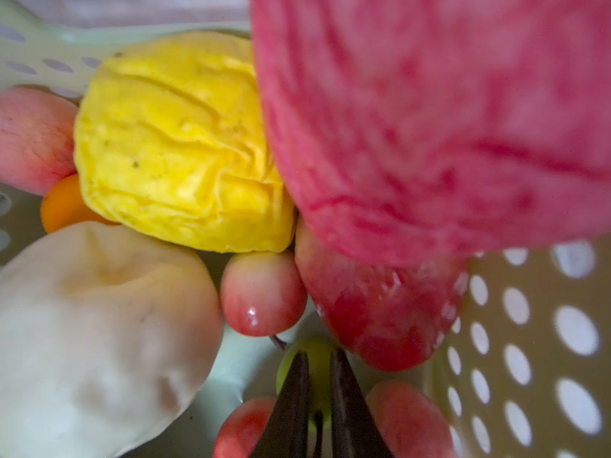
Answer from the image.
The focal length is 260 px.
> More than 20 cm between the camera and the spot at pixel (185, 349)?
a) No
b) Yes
a
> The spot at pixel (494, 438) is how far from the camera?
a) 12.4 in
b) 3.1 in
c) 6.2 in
b
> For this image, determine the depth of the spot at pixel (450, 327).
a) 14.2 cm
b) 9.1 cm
b
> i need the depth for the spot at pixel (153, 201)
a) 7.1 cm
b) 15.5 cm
a
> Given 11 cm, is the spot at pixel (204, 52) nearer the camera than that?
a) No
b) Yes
b
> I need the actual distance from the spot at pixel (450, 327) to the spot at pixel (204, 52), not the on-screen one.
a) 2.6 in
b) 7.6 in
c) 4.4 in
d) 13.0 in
c
